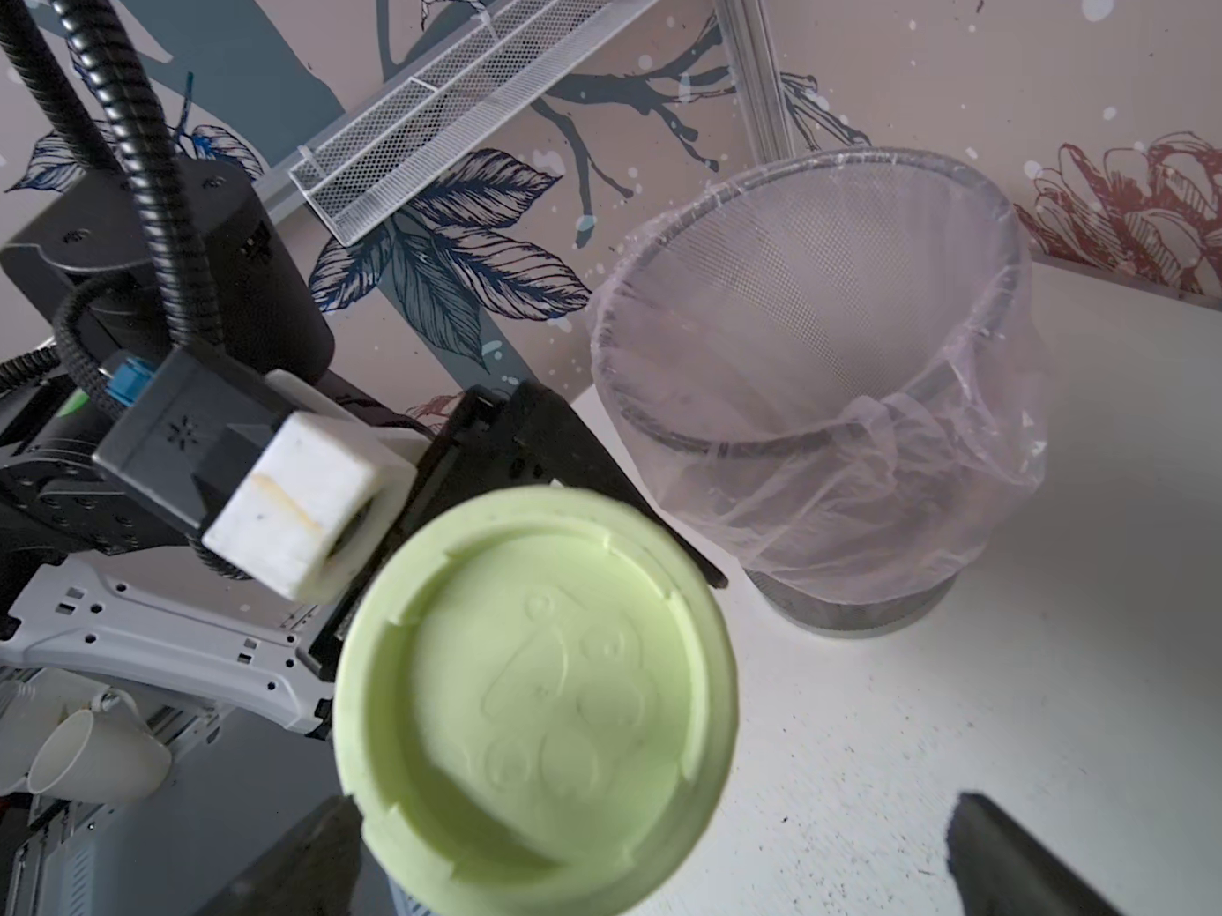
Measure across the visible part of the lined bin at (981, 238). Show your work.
Actual span ≈ 28.5 cm
Opposite edges: (740, 175), (951, 586)
Span in pixels = √((951 - 740)² + (586 - 175)²) = 462 px
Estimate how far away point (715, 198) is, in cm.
41.6
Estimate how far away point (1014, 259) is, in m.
0.282
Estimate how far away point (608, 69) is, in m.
0.703
